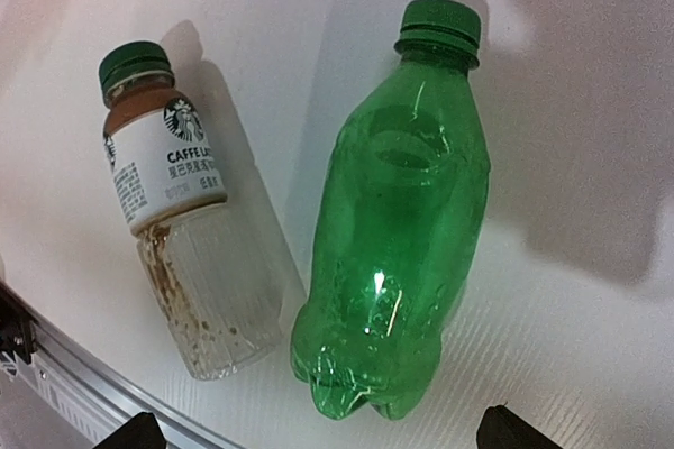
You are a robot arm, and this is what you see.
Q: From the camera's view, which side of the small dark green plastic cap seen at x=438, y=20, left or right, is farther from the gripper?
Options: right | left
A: right
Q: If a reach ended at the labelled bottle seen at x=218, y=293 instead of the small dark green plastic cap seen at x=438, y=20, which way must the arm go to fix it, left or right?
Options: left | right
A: right
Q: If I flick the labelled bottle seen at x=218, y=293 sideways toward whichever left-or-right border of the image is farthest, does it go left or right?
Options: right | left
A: right
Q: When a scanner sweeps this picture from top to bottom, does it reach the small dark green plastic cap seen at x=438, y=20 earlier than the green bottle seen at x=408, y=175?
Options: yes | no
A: yes
